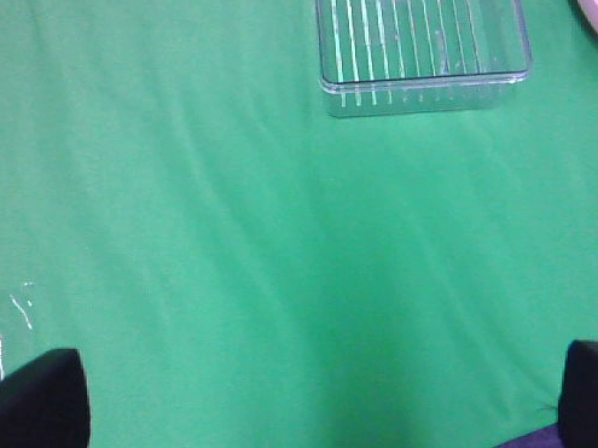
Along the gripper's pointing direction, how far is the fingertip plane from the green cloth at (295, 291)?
234 mm

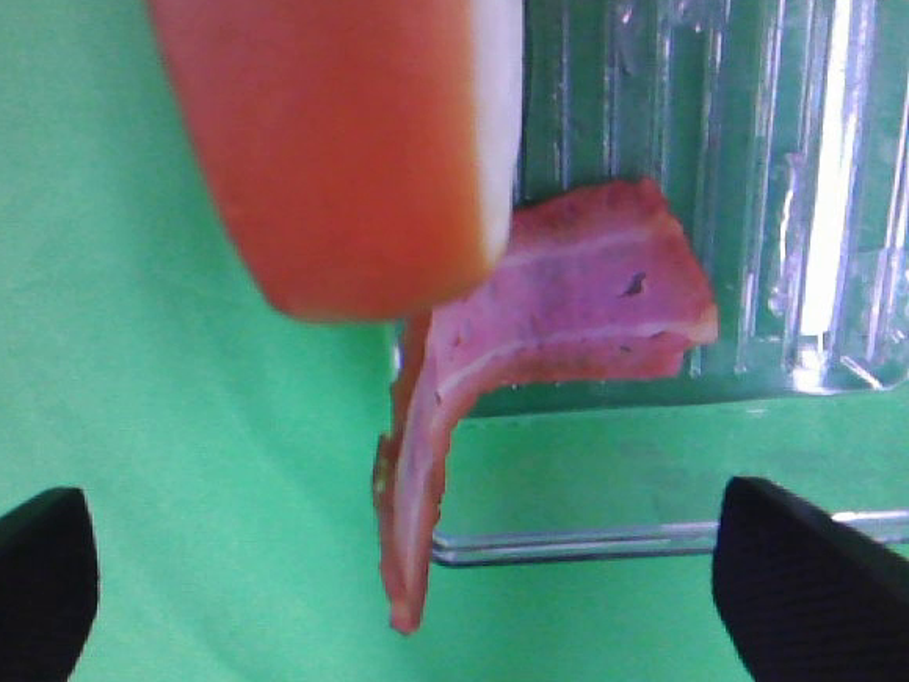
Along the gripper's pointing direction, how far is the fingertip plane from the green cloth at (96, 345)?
79 mm

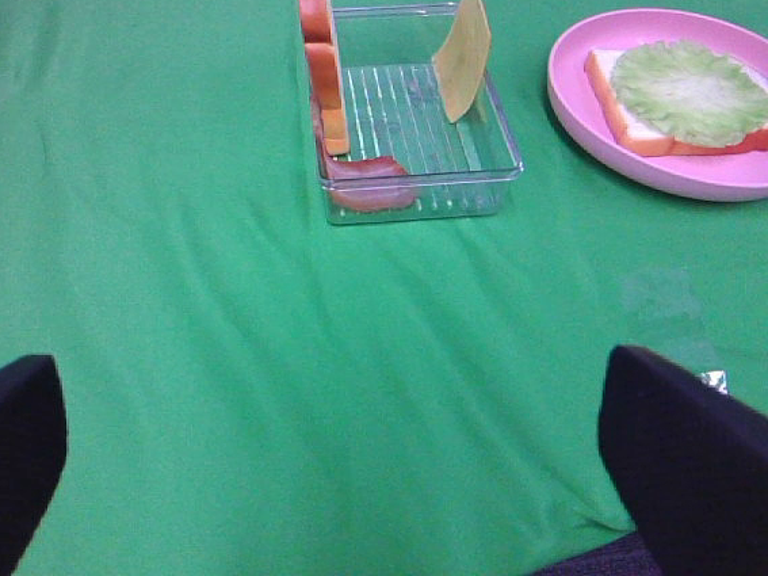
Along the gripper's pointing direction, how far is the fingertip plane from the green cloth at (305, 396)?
218 mm

